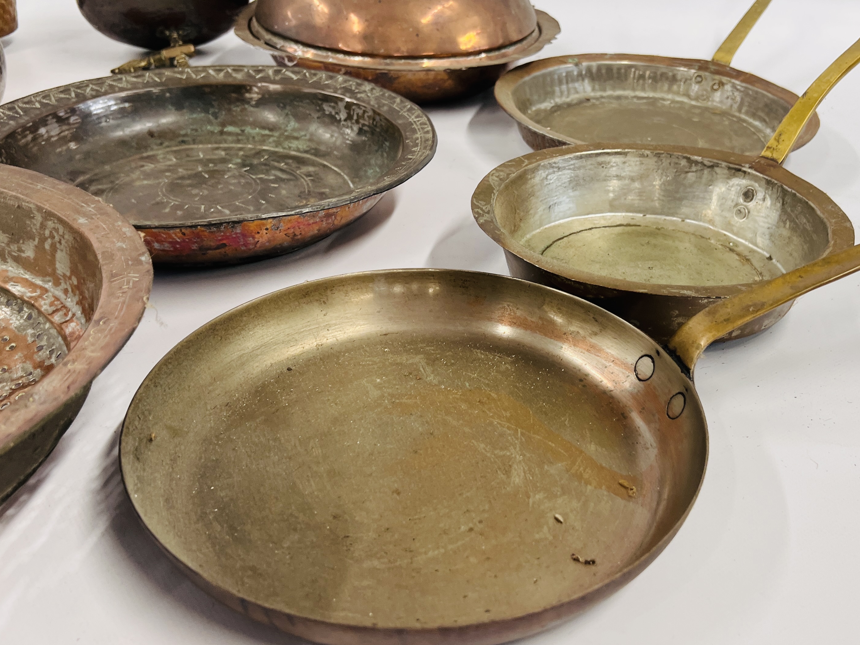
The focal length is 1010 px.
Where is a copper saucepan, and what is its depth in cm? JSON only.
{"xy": [438, 450], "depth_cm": 48.9}
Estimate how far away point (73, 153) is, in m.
0.70
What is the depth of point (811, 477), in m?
0.52
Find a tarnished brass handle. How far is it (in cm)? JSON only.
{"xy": [851, 264], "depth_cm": 51.0}
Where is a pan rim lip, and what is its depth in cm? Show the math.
Location: (472, 627)
Opposite edges: (123, 430), (699, 494)
Span in pixels = √((699 − 123)² + (494 − 430)²) = 580 px
Actual span ≈ 22.2 cm
Depth = focal length × actual span / span in pixels = 1010 × 22.2 / 580 = 38.7 cm
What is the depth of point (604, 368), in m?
0.53
